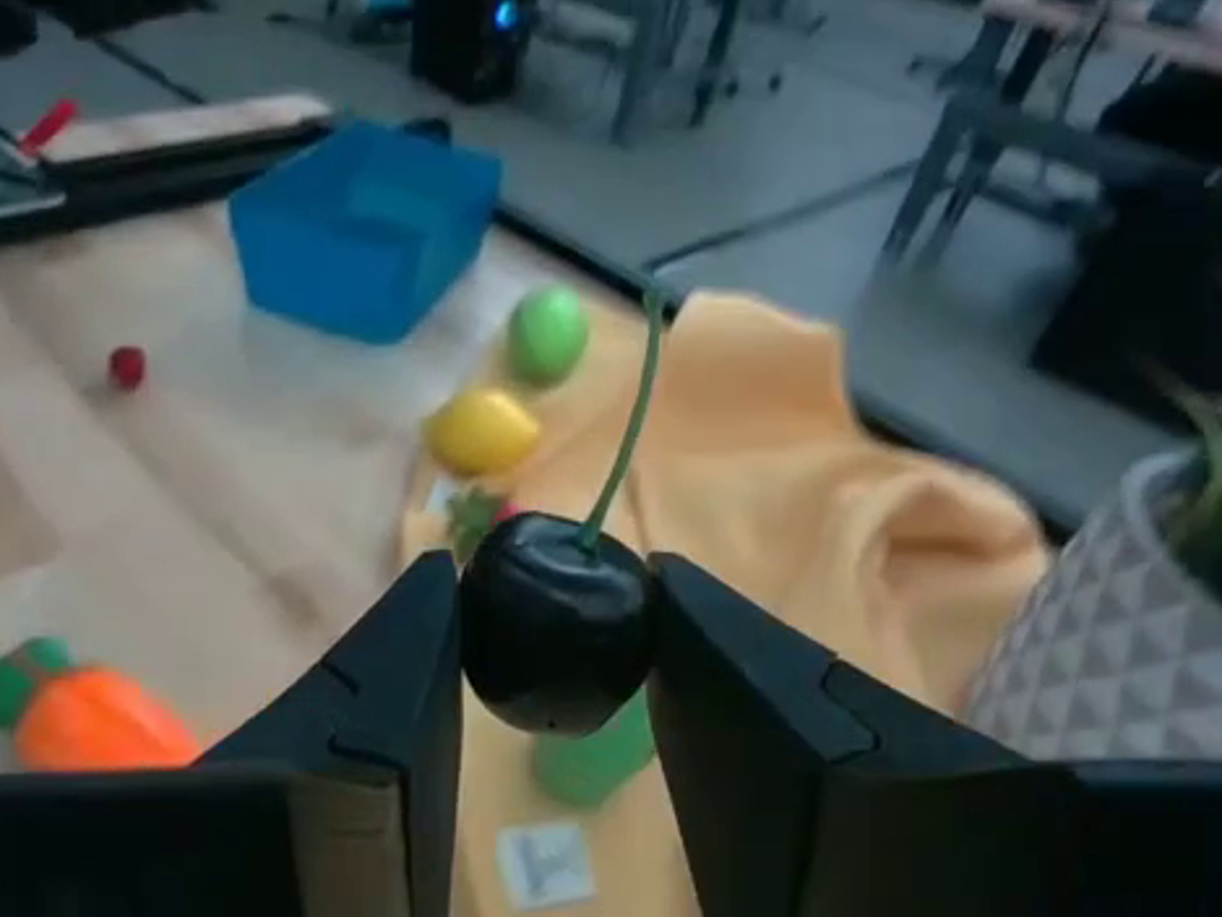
**Question:** If each object's y is its pixel distance from the top edge of the image, which is nearer zero, the dark cherry at pixel x=556, y=616 or the yellow fruit at pixel x=480, y=431?
**Answer:** the yellow fruit

**Question:** Assuming they are the same real size, which would fill less of this camera's frame, the dark cherry at pixel x=556, y=616 or the yellow fruit at pixel x=480, y=431?
**Answer:** the yellow fruit

**Question:** If a lamp at the camera lit two equally pale objects, which would get more light, the yellow fruit at pixel x=480, y=431 or the dark cherry at pixel x=556, y=616?
**Answer:** the dark cherry

**Question:** Which is nearer to bumping into the top border of the picture: the yellow fruit at pixel x=480, y=431 or the dark cherry at pixel x=556, y=616?
**Answer:** the yellow fruit

**Question:** Hit the blue tub at pixel x=399, y=201 sideways toward the nearest side edge of the frame. Which way is that, right or left?
**Answer:** left

